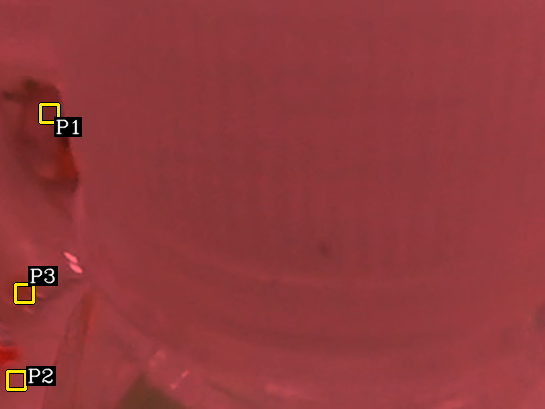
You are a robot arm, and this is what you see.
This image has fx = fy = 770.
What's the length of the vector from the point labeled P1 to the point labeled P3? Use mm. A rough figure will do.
About 100 millimetres.
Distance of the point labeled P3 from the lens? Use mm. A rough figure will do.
About 418 millimetres.
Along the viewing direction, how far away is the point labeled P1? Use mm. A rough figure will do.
About 434 millimetres.
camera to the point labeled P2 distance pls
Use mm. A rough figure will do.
About 409 millimetres.
